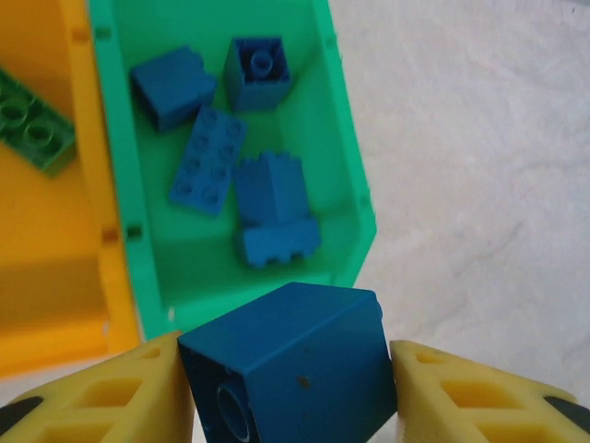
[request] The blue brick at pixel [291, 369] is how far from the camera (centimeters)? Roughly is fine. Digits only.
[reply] 7
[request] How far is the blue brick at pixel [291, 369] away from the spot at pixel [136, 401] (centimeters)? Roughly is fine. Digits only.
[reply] 3
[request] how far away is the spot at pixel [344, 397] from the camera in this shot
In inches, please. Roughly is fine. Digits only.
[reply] 3
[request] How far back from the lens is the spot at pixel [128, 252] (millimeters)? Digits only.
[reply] 148
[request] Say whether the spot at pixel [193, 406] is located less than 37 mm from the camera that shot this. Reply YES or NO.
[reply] NO.
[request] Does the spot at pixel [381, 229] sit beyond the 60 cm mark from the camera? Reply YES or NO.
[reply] NO.
